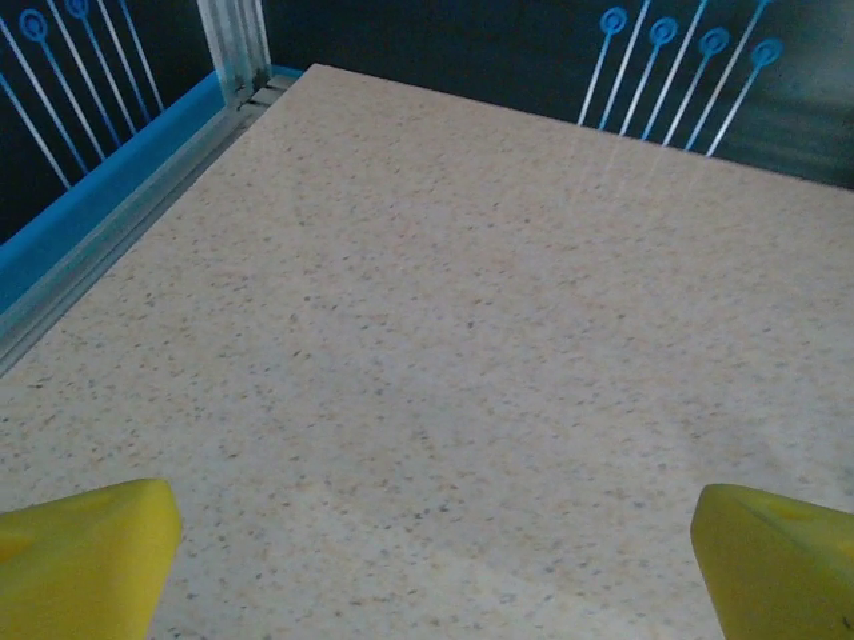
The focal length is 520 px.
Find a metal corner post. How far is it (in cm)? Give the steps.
Position in the image: (234, 40)
Endpoints: (211, 54), (265, 41)
Span in the image = sqrt((265 - 211)**2 + (54 - 41)**2) = 56 px
True span ~ 5.2 cm
Depth = focal length * true span / span in the image = 520 * 5.2 / 56 = 48.3 cm
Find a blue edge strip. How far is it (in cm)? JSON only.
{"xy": [122, 187], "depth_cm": 40.7}
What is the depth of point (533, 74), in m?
0.438
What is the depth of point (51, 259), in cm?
35.8
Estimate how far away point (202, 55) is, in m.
0.468
